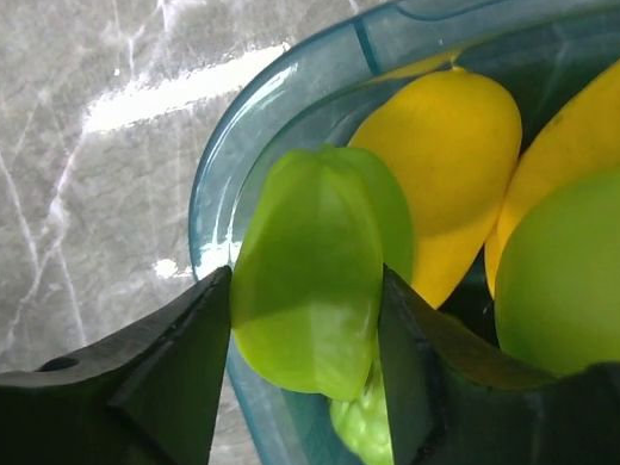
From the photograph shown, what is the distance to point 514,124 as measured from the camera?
165mm

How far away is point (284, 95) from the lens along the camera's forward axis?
0.430ft

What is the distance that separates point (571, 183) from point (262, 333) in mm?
95

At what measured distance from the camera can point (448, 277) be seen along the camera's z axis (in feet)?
0.588

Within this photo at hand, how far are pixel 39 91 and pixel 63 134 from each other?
2.4cm

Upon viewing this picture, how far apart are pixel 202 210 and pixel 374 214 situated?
0.056 meters

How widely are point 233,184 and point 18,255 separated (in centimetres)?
21.9

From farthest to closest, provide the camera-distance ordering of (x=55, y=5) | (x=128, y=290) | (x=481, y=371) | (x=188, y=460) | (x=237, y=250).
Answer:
(x=128, y=290), (x=55, y=5), (x=237, y=250), (x=188, y=460), (x=481, y=371)

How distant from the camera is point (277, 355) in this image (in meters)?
0.142

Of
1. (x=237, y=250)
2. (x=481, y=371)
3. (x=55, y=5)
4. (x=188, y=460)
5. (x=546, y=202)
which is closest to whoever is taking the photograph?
(x=481, y=371)

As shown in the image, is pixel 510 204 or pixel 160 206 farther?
pixel 160 206

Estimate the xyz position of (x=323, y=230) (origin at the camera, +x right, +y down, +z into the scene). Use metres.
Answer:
(0.004, -0.001, 0.132)

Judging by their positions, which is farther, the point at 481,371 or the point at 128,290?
the point at 128,290

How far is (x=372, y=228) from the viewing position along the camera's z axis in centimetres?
13.3

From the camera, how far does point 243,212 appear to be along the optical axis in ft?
0.498

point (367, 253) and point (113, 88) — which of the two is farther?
point (113, 88)

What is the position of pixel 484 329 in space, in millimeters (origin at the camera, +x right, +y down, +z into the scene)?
(86, 48, 228)

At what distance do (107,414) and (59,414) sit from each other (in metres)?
0.012

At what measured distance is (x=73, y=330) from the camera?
0.312 meters

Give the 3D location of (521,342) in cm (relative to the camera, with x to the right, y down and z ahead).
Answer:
(5.5, 2.8, 12.0)

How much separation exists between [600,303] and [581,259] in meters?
0.011

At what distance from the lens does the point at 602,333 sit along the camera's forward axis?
97 millimetres

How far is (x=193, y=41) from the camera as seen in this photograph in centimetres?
21.4
